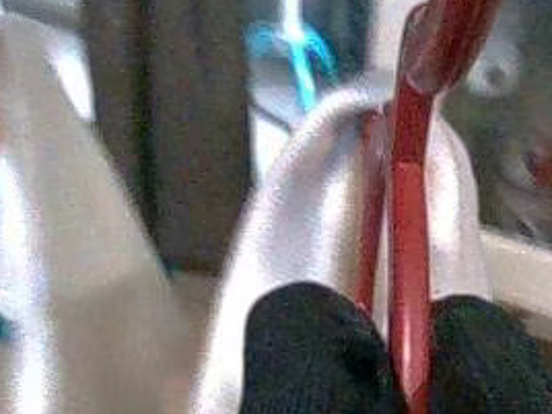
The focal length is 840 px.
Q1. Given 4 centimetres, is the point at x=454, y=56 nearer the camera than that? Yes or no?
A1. No.

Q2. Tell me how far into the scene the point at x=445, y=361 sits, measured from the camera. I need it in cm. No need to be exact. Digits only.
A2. 8

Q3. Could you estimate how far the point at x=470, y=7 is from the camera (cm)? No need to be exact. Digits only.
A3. 8

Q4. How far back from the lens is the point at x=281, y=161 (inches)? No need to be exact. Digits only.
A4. 5

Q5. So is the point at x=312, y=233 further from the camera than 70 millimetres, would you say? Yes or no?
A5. Yes.

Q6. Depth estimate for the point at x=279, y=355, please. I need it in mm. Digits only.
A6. 77

